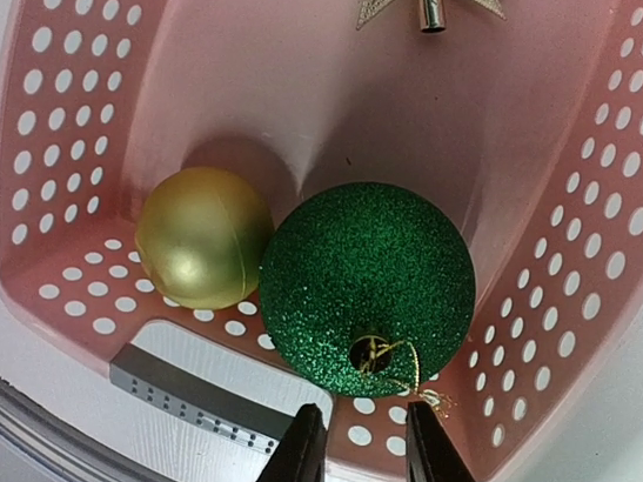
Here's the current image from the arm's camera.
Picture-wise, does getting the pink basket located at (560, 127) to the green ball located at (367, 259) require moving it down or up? down
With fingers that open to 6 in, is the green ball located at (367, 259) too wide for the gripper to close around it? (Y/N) N
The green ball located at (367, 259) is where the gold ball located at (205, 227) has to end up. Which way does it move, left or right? right
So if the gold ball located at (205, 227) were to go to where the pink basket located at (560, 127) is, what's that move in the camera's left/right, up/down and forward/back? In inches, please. right 5.5 in; up 1.7 in; forward 0.9 in
